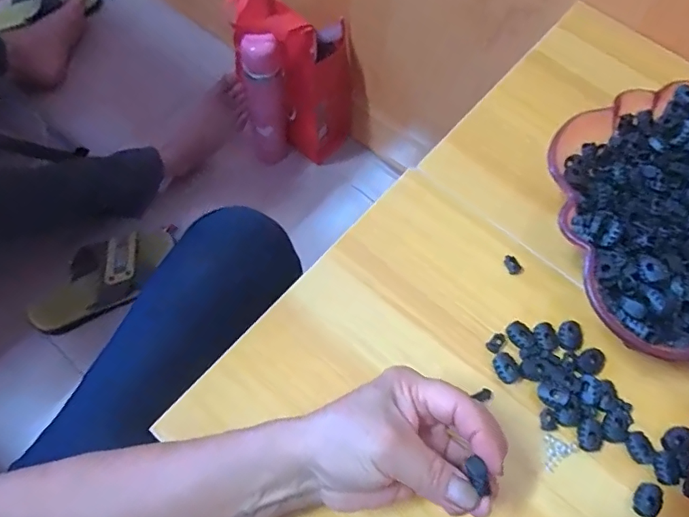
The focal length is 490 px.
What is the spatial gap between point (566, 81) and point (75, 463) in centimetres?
51.9

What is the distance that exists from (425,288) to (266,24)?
23.79 inches

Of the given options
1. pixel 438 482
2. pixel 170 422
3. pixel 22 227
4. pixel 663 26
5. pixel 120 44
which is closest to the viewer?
pixel 438 482

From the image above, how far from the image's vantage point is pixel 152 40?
48.60 inches

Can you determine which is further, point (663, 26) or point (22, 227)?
point (22, 227)

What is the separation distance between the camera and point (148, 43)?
1234mm

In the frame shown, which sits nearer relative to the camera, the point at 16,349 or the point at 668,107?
the point at 668,107

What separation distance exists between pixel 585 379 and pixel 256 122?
0.761m

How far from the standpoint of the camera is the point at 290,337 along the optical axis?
371 mm

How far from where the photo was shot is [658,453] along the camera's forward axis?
340 millimetres

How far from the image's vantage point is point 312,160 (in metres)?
1.006

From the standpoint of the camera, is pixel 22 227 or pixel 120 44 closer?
pixel 22 227

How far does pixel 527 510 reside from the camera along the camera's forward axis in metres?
0.329

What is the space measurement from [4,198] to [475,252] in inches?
30.63

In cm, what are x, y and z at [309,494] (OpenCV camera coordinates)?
(-2.0, 13.5, 28.0)

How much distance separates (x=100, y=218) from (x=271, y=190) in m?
0.329

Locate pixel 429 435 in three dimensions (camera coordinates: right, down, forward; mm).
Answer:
(52, 107, 296)

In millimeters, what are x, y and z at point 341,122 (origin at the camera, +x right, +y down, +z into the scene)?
(-5, -269, 968)

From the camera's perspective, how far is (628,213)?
0.386 metres

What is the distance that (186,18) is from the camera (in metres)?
1.269

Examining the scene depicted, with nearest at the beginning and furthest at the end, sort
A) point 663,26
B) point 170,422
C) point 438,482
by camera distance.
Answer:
point 438,482, point 170,422, point 663,26

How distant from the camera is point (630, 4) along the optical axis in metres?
0.511

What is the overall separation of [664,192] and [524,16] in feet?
1.021
